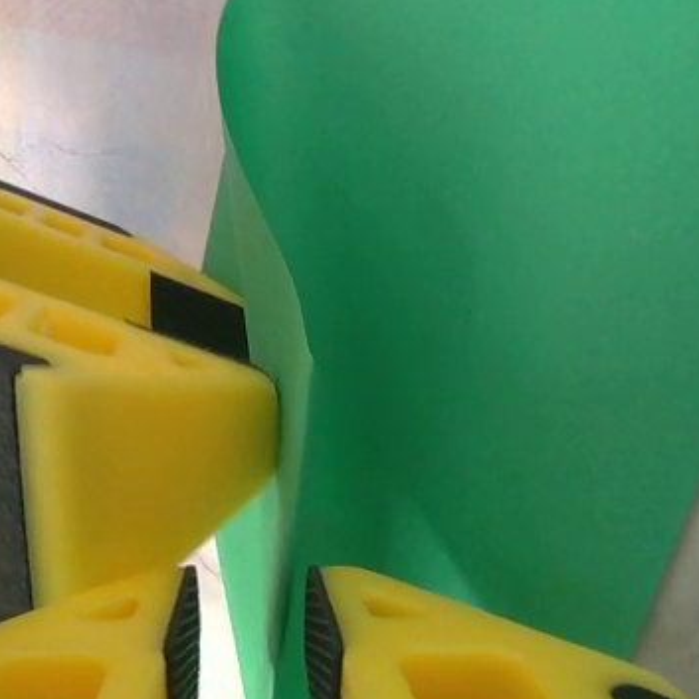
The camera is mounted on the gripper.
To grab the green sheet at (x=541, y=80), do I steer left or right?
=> right
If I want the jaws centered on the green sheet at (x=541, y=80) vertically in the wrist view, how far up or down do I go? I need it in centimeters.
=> up: 5.7
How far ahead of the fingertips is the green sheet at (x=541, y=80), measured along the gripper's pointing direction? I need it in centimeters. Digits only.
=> 2.6
